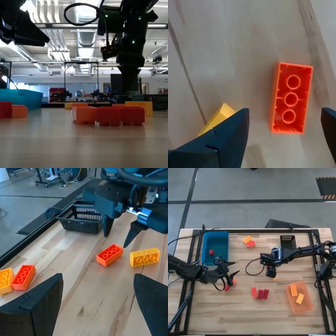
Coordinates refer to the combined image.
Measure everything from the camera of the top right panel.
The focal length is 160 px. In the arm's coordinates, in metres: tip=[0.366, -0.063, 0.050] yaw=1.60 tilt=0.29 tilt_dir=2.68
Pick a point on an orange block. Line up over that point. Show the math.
Orange block: at (291, 98)
Where the gripper would land: (279, 105)
Offset right in the picture ~ 0.011 m
Offset up in the picture ~ 0.007 m
Picture right, in the arm's axes = (cos(yaw), sin(yaw)) = (cos(1.60), sin(1.60)) = (-0.029, 1.000)
Picture up, in the arm's axes = (-sin(yaw), cos(yaw)) = (-1.000, -0.029)
Move = offset right * picture right + offset up * picture up = 0.011 * (-0.029, 1.000) + 0.007 * (-1.000, -0.029) = (-0.007, 0.011) m
Target = tip + move = (0.366, -0.063) + (-0.007, 0.011) = (0.359, -0.052) m
Length of the move = sqrt((-0.007)**2 + 0.011**2) = 0.013 m
Lined up to begin with (within 0.02 m)? 0.013 < 0.02, so yes
